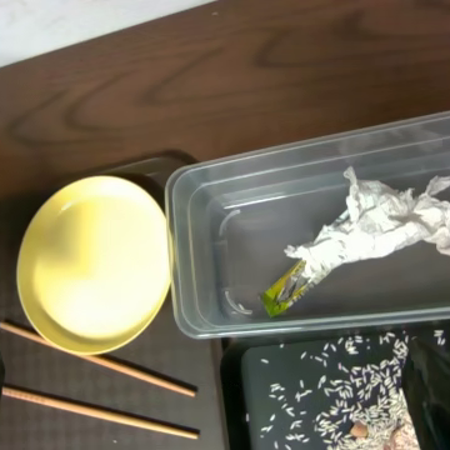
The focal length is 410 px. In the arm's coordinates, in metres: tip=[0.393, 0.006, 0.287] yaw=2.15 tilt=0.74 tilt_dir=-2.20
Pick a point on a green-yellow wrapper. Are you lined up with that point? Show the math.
Green-yellow wrapper: at (286, 290)
Spot straight below the gripper: (299, 340)
Gap right in the image ≈ -0.005 m
Gap up in the image ≈ 0.042 m
Image right, in the arm's axes = (cos(yaw), sin(yaw)) = (cos(2.15), sin(2.15)) = (-0.547, 0.837)
Image up, in the arm's axes = (-sin(yaw), cos(yaw)) = (-0.837, -0.547)
Move = gap right × image right + gap up × image up = -0.005 × (-0.547, 0.837) + 0.042 × (-0.837, -0.547) = (-0.032, -0.027) m
New position = tip + move = (0.393, 0.006) + (-0.032, -0.027) = (0.361, -0.021) m
Length of the move = √((-0.032)² + (-0.027)²) = 0.042 m
Lined up (within 0.02 m)? 0.042 ≥ 0.02, so no
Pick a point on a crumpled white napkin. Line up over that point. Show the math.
Crumpled white napkin: at (389, 225)
Spot straight below the gripper: (299, 340)
Gap right in the image ≈ 0.077 m
Gap up in the image ≈ 0.087 m
Image right, in the arm's axes = (cos(yaw), sin(yaw)) = (cos(2.15), sin(2.15)) = (-0.547, 0.837)
Image up, in the arm's axes = (-sin(yaw), cos(yaw)) = (-0.837, -0.547)
Move = gap right × image right + gap up × image up = 0.077 × (-0.547, 0.837) + 0.087 × (-0.837, -0.547) = (-0.115, 0.017) m
New position = tip + move = (0.393, 0.006) + (-0.115, 0.017) = (0.278, 0.023) m
Length of the move = √((-0.115)² + 0.017²) = 0.116 m
Lined up already (within 0.02 m)? 0.116 ≥ 0.02, so no
